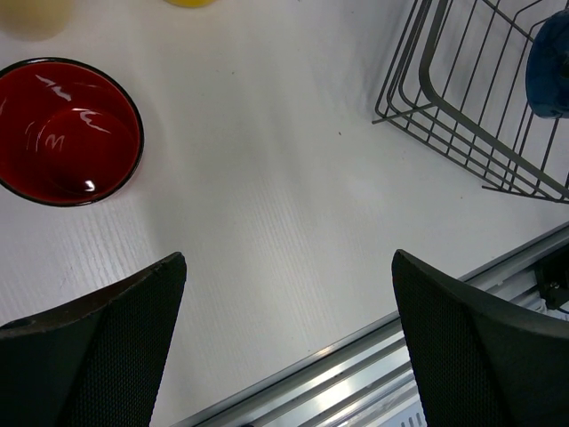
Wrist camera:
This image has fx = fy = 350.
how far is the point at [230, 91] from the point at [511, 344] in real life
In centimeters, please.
It comes to 31 centimeters.
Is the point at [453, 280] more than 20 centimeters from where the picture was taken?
No
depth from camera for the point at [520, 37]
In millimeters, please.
That's 451 millimeters.
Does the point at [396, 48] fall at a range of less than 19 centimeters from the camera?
No
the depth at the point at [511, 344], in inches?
Roughly 3 inches from the viewpoint.
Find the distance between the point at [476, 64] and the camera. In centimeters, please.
About 42 centimeters from the camera.
